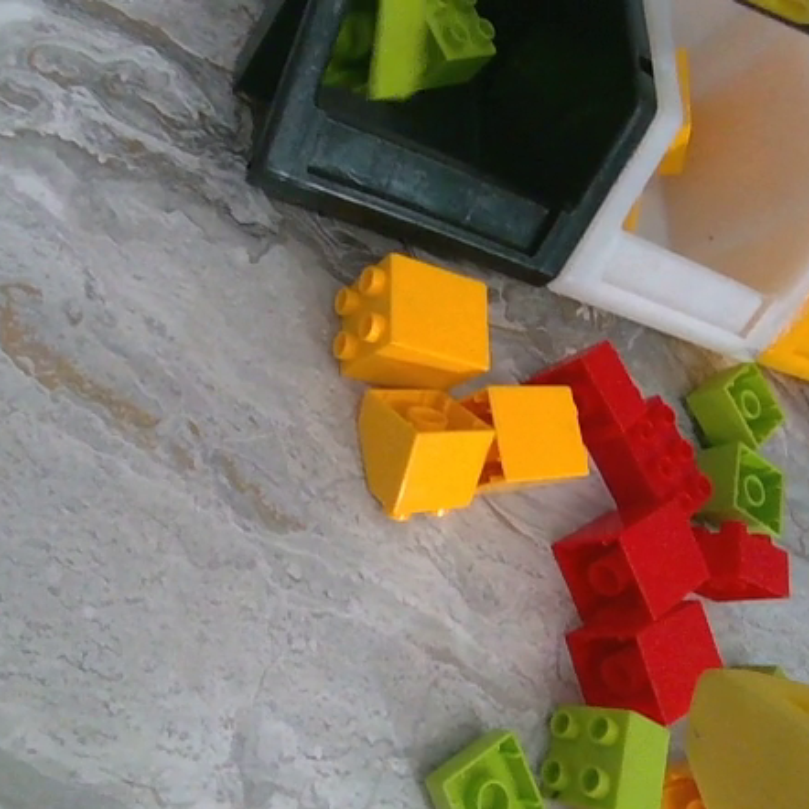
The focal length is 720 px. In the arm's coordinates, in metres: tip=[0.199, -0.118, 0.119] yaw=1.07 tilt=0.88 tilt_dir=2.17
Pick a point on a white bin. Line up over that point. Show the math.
White bin: pixel (749, 165)
Spot straight below the gripper: (125, 689)
Error right in the picture ≈ 0.252 m
Error up in the picture ≈ 0.221 m
Picture right, in the arm's axes = (cos(yaw), sin(yaw)) = (cos(1.07), sin(1.07)) = (0.480, 0.877)
Picture up, in the arm's axes = (-sin(yaw), cos(yaw)) = (-0.877, 0.480)
Move = error right · picture right + error up · picture up = 0.252 · (0.480, 0.877) + 0.221 · (-0.877, 0.480) = (-0.073, 0.327) m
Target = tip + move = (0.199, -0.118) + (-0.073, 0.327) = (0.126, 0.209) m
Length of the move = √((-0.073)² + 0.327²) = 0.335 m
Lined up before the move (within 0.02 m)? 0.335 ≥ 0.02, so no
